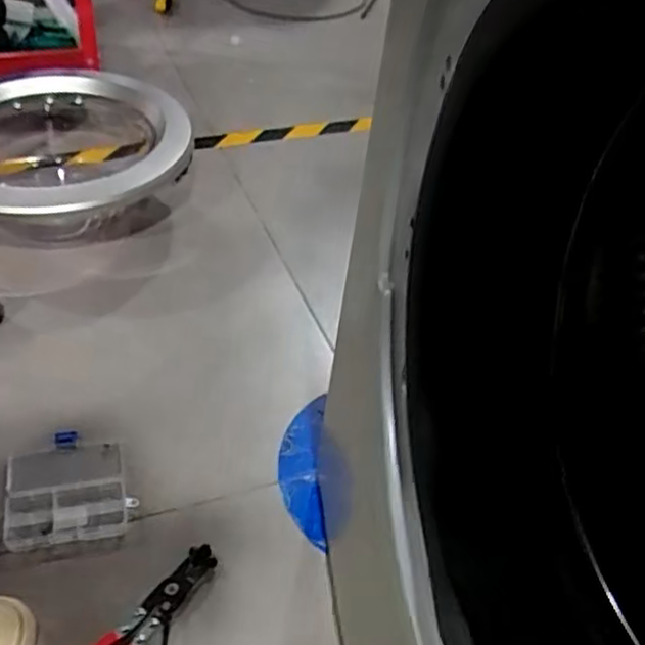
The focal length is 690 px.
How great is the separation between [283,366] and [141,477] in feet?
0.789

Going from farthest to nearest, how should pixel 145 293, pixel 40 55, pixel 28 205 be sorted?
pixel 40 55, pixel 145 293, pixel 28 205

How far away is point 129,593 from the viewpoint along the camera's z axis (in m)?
0.661

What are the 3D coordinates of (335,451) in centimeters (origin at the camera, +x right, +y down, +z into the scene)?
(1.5, 15.5, 82.2)

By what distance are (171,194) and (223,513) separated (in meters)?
0.634

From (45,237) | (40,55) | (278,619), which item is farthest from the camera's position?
(40,55)

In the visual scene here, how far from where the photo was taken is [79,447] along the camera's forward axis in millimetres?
790

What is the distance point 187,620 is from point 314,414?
295 mm

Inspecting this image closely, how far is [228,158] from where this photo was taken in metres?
1.290

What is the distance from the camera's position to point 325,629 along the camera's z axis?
648 mm

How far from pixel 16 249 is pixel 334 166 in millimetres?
549

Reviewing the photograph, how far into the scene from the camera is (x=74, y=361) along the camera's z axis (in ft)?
2.903

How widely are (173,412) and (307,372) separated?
7.11 inches

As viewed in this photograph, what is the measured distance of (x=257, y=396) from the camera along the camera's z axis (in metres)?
0.871

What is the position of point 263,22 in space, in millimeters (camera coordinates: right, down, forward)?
(-151, -744, 1762)

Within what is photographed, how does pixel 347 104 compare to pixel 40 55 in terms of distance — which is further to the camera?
pixel 347 104

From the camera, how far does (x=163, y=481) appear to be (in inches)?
30.43

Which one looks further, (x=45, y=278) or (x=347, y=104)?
(x=347, y=104)

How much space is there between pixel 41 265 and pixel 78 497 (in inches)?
16.67

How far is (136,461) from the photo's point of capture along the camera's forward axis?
789mm

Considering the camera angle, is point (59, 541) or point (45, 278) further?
point (45, 278)

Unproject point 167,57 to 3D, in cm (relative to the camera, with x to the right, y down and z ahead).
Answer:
(-34.6, -58.5, 154.5)

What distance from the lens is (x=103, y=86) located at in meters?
1.140
